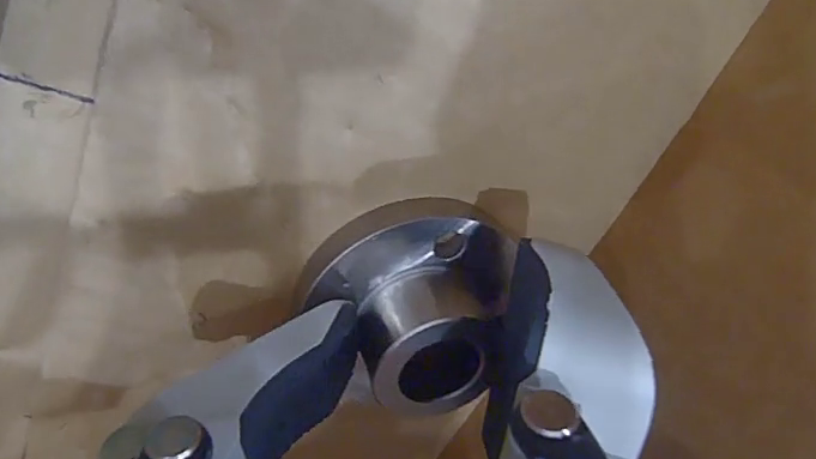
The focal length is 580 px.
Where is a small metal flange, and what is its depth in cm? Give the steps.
Pixel: (423, 271)
Edge pixels: (357, 219), (485, 366)
Span in pixels = √((485 - 357)² + (366 - 219)²) = 195 px
True span ≈ 4.0 cm
Depth = focal length · true span / span in pixels = 580 · 4.0 / 195 = 11.9 cm
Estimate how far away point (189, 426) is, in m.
0.085
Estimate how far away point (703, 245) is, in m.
0.118
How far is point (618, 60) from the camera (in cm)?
10.9
